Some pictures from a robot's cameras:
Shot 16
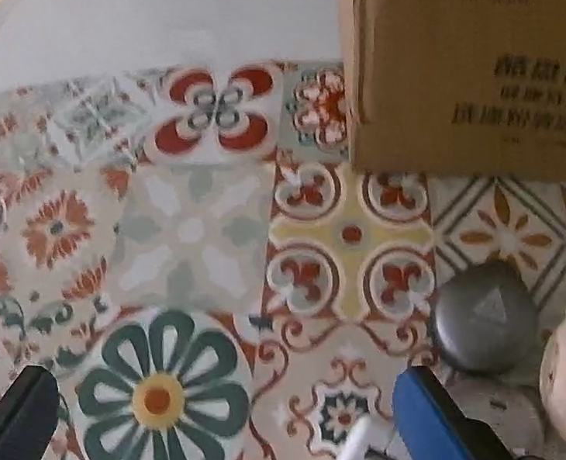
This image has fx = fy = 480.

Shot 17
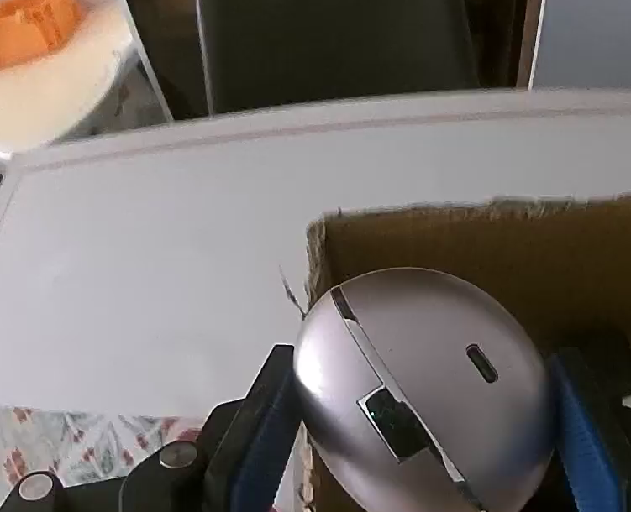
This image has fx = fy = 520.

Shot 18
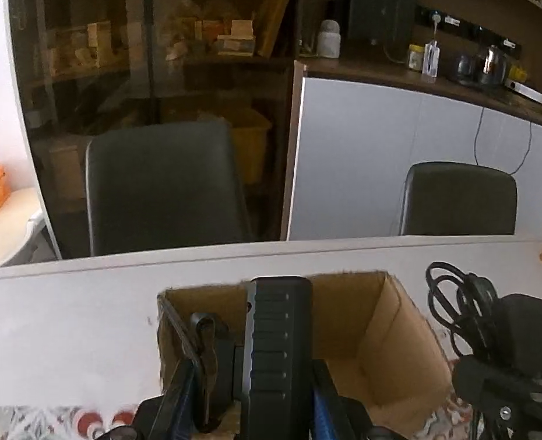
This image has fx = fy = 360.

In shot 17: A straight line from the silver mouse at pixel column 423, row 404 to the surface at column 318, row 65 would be 0.706 metres long.
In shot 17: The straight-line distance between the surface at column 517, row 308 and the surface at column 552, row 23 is 0.792 metres.
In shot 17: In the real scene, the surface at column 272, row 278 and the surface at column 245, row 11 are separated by 0.476 metres, point to point.
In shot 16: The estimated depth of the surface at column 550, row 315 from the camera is 0.222 metres.
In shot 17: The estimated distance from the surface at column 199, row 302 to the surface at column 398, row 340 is 0.304 metres.
